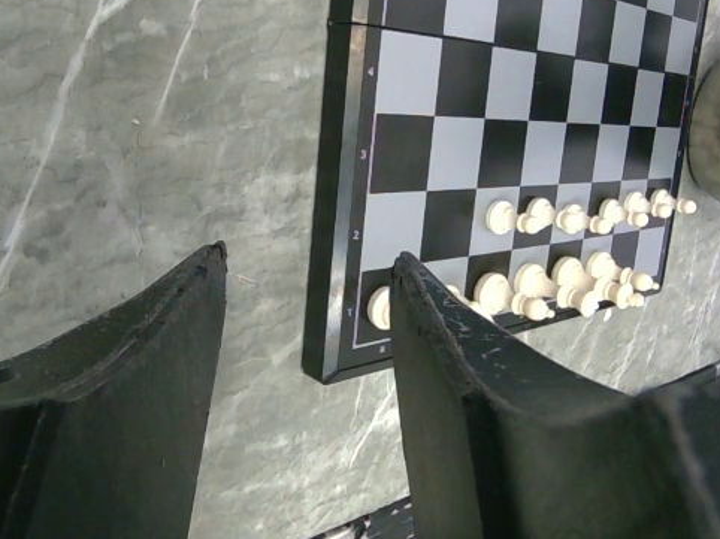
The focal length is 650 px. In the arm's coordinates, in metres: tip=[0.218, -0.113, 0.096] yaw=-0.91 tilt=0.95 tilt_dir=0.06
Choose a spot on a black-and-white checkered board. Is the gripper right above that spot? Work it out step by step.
Black-and-white checkered board: pixel (517, 8)
Going straight down, the gripper lands at: (154, 202)
Error right in the picture ≈ 0.162 m
Error up in the picture ≈ 0.075 m
Picture right, in the arm's axes = (cos(yaw), sin(yaw)) = (cos(-0.91), sin(-0.91)) = (0.614, -0.790)
Picture up, in the arm's axes = (-sin(yaw), cos(yaw)) = (0.790, 0.614)
Move = error right × picture right + error up × picture up = 0.162 × (0.614, -0.790) + 0.075 × (0.790, 0.614) = (0.159, -0.082) m
Goal = tip + move = (0.218, -0.113) + (0.159, -0.082) = (0.377, -0.195) m
Length of the move = √(0.159² + (-0.082)²) = 0.179 m
Lined up (within 0.02 m)? 0.179 ≥ 0.02, so no
